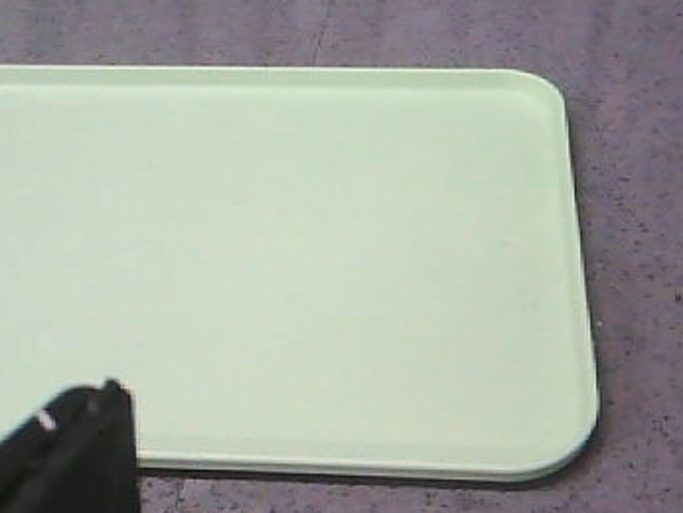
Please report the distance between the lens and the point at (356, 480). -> Roughly 35.5 cm.
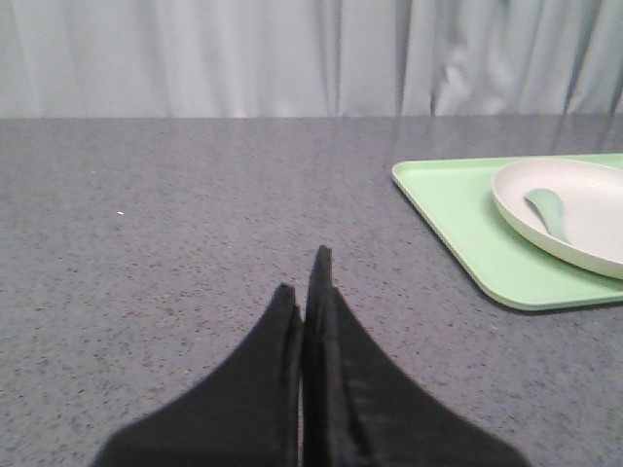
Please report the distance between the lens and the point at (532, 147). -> Roughly 70.9 cm.
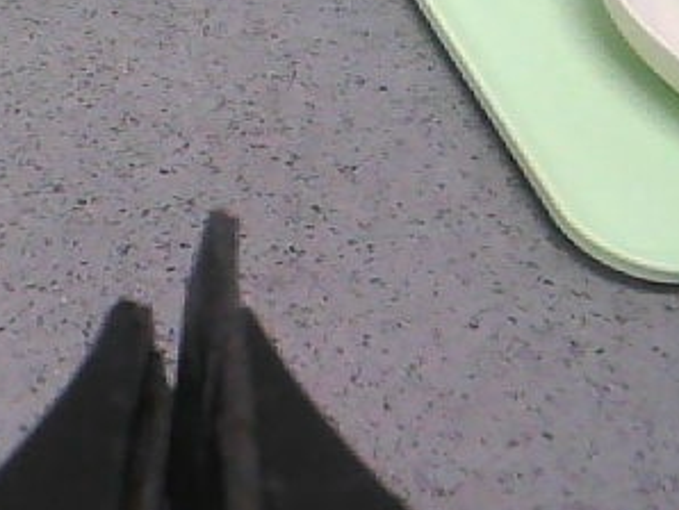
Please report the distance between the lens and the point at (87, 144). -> Roughly 38.1 cm.
